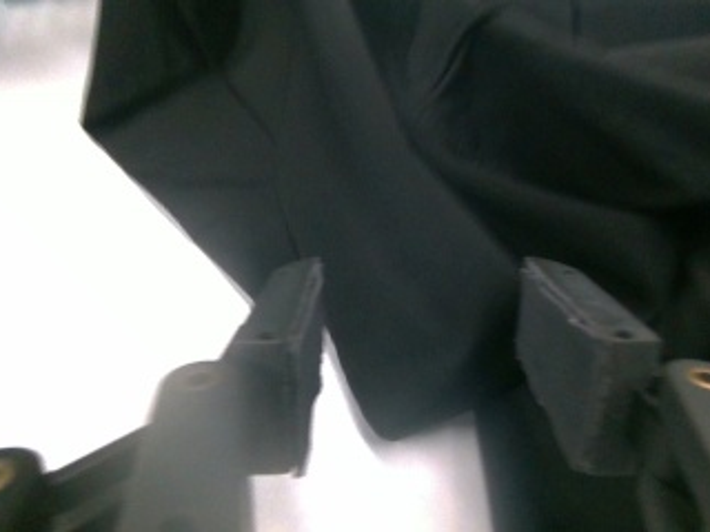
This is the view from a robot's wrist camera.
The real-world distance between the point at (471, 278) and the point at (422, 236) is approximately 2.1 cm.
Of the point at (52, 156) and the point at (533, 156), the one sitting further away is the point at (52, 156).
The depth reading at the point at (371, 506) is 11.3 cm.
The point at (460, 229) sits 12.2 cm from the camera.
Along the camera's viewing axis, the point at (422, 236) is 12.6 cm out.
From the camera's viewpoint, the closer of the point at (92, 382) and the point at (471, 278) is the point at (471, 278).
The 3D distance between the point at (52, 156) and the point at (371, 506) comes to 18.3 cm.
